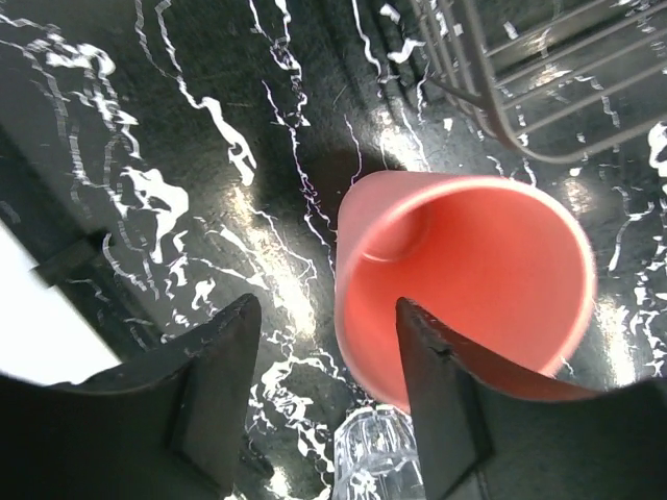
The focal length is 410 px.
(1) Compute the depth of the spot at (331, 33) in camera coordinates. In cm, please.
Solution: 22 cm
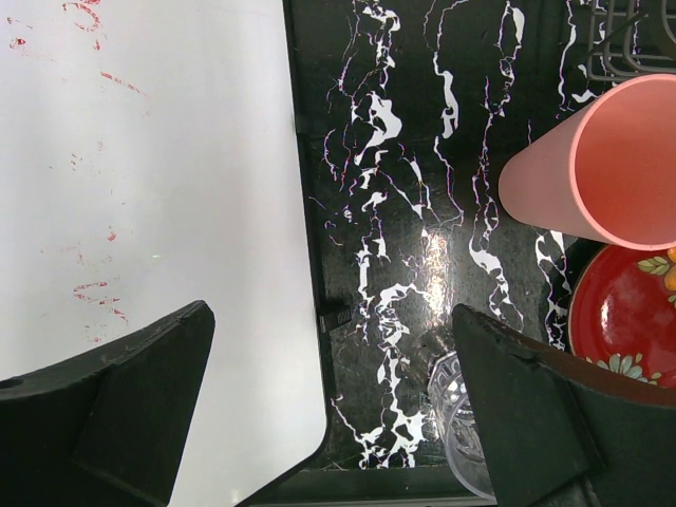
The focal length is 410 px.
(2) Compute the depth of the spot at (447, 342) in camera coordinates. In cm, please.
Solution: 34 cm
